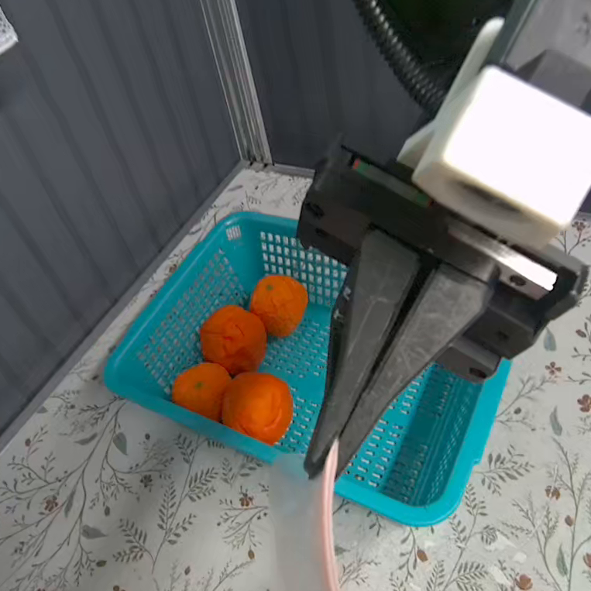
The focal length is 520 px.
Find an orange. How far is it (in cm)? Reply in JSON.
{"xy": [282, 299], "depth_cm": 59.0}
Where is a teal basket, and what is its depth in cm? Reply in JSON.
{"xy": [406, 476], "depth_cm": 49.4}
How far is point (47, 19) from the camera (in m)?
0.575
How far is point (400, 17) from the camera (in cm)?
20.3
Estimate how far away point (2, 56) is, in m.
0.545
